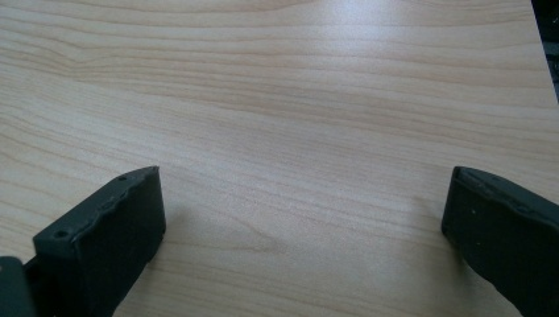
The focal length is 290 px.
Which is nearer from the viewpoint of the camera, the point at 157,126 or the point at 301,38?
the point at 157,126

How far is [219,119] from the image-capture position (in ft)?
0.384

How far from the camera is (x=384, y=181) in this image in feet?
0.344

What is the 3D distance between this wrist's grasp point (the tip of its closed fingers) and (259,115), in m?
0.030

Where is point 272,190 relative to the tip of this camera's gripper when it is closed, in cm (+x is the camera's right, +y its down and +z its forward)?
(-1.1, 0.5, -0.9)

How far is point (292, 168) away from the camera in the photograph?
10.7cm

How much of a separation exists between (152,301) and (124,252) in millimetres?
31

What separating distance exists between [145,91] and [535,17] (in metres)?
0.191

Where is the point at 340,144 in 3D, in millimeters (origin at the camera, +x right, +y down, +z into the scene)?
(24, -5, 112)

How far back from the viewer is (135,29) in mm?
140

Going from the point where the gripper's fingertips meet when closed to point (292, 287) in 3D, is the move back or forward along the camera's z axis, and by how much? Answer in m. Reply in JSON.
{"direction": "back", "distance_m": 0.023}

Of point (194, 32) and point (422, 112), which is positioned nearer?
point (422, 112)

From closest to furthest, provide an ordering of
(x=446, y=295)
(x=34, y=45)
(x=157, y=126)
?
(x=446, y=295) → (x=157, y=126) → (x=34, y=45)

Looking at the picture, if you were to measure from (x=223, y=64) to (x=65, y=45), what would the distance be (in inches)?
3.08

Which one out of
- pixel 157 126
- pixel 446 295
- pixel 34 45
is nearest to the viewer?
pixel 446 295

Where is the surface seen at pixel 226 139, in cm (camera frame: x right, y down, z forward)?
(-2.1, -0.7, 11.3)

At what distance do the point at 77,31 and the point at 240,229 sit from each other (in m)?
0.130

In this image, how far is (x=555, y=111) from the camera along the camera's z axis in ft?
0.386

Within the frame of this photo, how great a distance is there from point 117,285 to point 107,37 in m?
0.123

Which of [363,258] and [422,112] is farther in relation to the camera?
[422,112]

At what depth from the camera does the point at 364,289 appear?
0.089m

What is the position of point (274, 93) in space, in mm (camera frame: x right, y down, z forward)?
(-2, -28, 123)

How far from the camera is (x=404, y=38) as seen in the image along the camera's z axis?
5.39 inches

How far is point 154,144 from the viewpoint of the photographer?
0.368 feet

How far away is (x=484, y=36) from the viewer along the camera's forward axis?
0.137 metres

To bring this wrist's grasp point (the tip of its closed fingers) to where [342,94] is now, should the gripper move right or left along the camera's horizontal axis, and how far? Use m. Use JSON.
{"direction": "right", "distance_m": 0.018}
